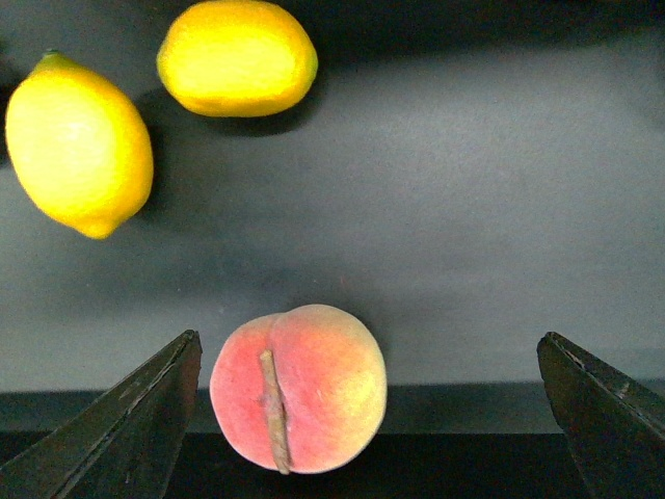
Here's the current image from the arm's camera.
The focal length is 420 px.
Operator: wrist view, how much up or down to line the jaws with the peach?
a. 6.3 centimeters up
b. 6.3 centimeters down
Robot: b.
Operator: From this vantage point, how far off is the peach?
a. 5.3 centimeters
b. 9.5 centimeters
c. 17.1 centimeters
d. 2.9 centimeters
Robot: c.
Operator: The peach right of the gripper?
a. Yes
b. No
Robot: b.
